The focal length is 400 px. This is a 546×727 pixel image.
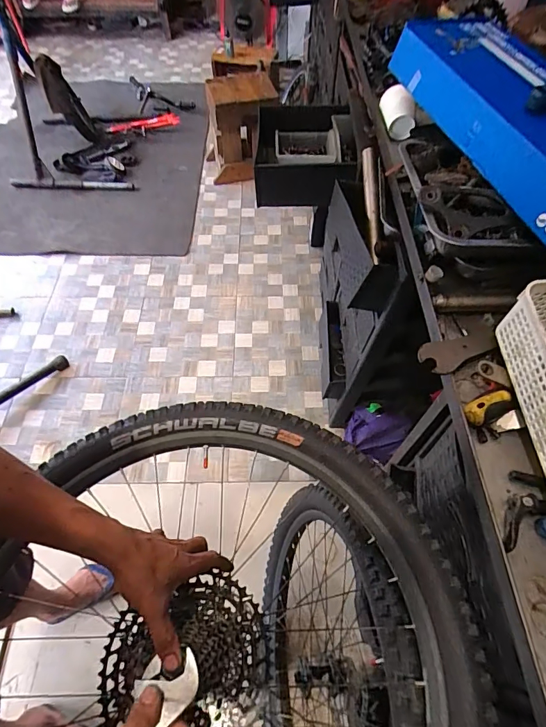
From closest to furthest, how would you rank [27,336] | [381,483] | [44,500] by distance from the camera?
[44,500], [381,483], [27,336]

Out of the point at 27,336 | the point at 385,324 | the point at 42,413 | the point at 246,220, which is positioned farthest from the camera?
the point at 246,220

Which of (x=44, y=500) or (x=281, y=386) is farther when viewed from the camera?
(x=281, y=386)

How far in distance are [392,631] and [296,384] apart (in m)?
0.992

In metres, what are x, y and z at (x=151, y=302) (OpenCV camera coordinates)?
(-0.511, -0.255, 1.683)

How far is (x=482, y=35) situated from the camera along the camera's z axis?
2.075 feet

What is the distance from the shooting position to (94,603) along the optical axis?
1.085 metres

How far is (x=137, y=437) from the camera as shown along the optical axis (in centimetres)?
63.4

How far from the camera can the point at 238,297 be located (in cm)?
170.3

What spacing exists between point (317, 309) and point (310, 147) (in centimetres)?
62.9

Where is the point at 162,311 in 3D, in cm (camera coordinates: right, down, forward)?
(-46.2, -21.6, 167.5)

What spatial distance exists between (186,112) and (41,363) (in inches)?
68.40

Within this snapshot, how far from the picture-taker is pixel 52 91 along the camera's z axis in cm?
197.7

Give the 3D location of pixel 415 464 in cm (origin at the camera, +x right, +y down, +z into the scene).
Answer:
(25.1, 17.9, 71.0)

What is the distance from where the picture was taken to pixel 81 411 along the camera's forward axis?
1.424 m

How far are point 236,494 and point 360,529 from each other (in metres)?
0.692

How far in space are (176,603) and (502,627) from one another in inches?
14.65

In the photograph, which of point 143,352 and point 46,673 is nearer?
point 46,673

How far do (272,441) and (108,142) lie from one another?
2.238 m

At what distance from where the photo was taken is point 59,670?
1038 mm

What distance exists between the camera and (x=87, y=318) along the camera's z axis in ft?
5.395

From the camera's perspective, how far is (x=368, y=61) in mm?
913
